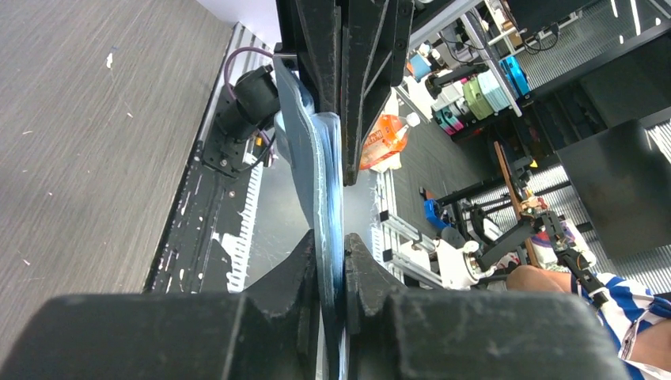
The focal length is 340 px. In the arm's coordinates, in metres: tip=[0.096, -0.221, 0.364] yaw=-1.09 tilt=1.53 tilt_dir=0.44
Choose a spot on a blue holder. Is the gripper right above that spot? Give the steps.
Blue holder: at (325, 174)
Where the gripper would land: (85, 350)
Error right in the picture ≈ -0.032 m (measured in the arm's xy plane; from this camera angle, the point appears right of the landing spot)
Error up in the picture ≈ -0.003 m
Picture right, in the arm's axes = (cos(yaw), sin(yaw)) = (cos(-1.09), sin(-1.09)) = (0.462, -0.887)
Picture up, in the arm's axes = (-sin(yaw), cos(yaw)) = (0.887, 0.462)
Move = error right × picture right + error up × picture up = -0.032 × (0.462, -0.887) + (-0.003) × (0.887, 0.462) = (-0.017, 0.027) m
New position = tip + move = (0.096, -0.221) + (-0.017, 0.027) = (0.079, -0.194) m
Distance to move = √((-0.017)² + 0.027²) = 0.032 m
Lined up (within 0.02 m)? 0.032 ≥ 0.02, so no
